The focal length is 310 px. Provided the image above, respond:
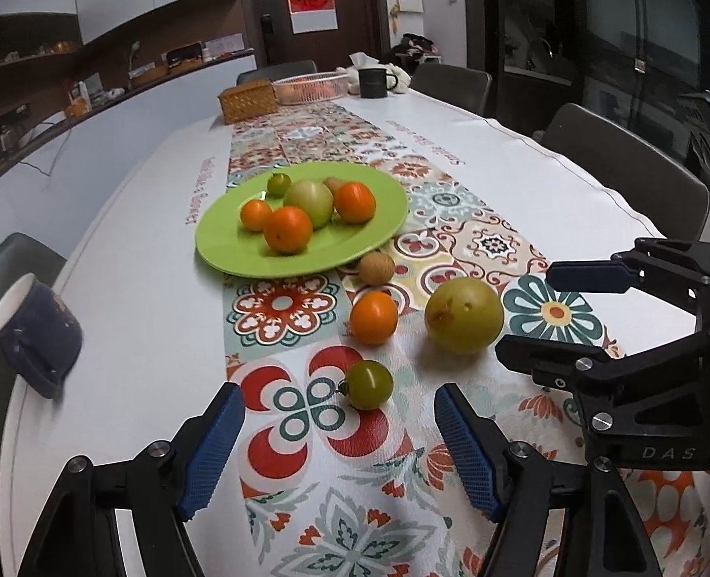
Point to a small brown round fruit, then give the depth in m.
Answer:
(377,268), 0.228 m

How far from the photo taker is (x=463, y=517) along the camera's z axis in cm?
12.1

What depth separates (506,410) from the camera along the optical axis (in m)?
0.16

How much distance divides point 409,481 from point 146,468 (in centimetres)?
12.8

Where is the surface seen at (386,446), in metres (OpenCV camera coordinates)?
(0.018, 0.086, 0.155)

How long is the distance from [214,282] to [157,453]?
0.21 metres

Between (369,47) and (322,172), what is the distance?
2296 mm

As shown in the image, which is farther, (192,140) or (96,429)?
(192,140)

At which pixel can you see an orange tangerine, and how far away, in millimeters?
(373, 317), 189 millimeters

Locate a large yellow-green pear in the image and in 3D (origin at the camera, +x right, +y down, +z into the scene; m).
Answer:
(464, 315), at (0.060, 0.014, 0.163)

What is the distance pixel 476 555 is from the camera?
0.10 metres

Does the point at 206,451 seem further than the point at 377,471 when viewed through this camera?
No

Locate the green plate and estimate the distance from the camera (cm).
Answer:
(383,205), 30.3 cm

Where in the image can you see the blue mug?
(36, 334)

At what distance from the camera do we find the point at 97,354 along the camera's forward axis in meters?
0.21

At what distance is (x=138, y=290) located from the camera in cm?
26.5

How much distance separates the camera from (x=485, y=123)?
23.20 inches

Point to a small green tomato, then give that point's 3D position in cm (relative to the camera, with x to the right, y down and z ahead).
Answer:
(369,383), at (0.8, 5.0, 16.0)

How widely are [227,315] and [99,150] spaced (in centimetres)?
156.5

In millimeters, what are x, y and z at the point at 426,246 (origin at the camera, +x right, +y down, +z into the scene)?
(64, -38, 275)

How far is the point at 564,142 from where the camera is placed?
456 millimetres

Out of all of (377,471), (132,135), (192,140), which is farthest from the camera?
(132,135)

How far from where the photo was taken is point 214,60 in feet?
4.38
